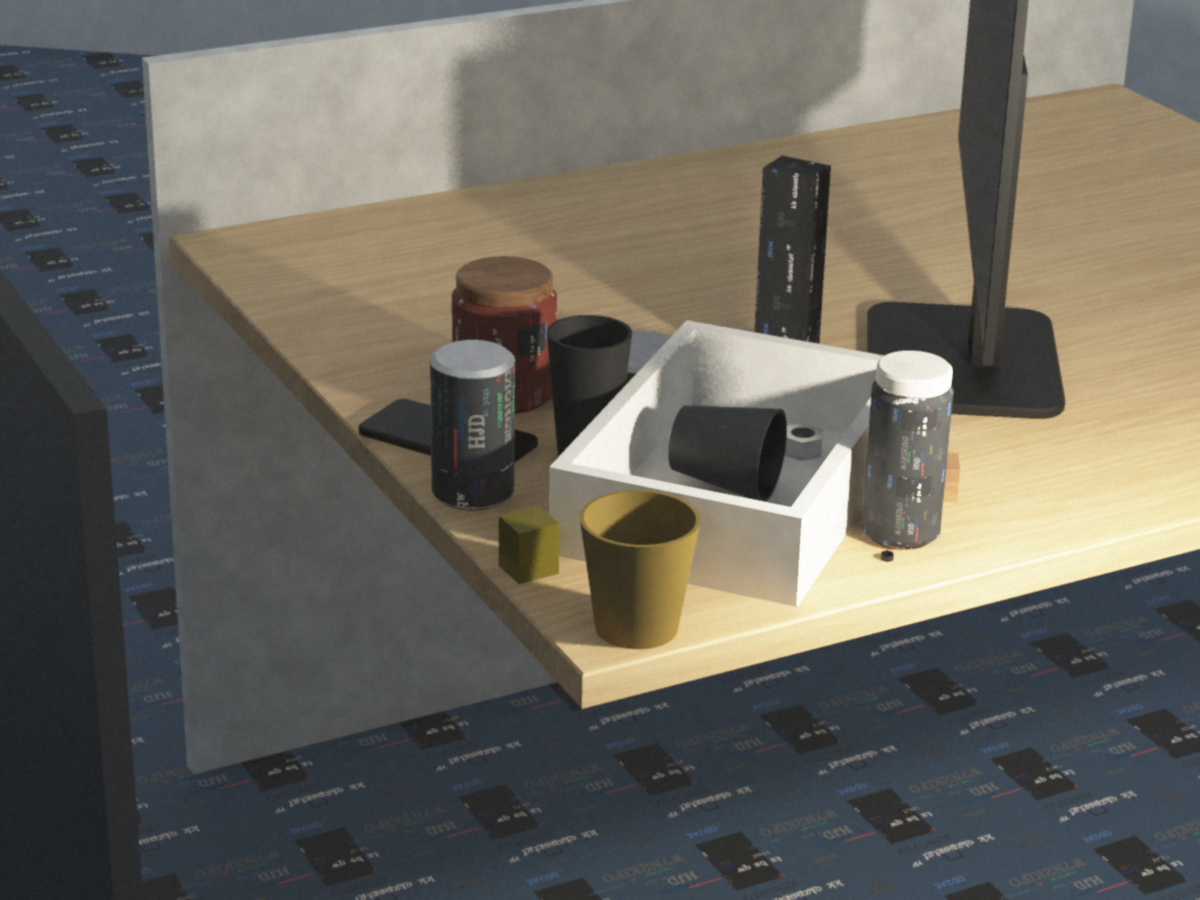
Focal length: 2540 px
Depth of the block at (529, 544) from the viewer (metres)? 1.90 m.
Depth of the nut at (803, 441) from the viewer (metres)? 2.09 m.
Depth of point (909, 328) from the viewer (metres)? 2.32 m.
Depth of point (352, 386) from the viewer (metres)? 2.21 m.
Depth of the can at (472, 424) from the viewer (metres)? 1.97 m.
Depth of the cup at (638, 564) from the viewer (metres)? 1.79 m.
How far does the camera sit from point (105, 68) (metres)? 4.96 m.
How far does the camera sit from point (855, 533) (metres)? 1.99 m.
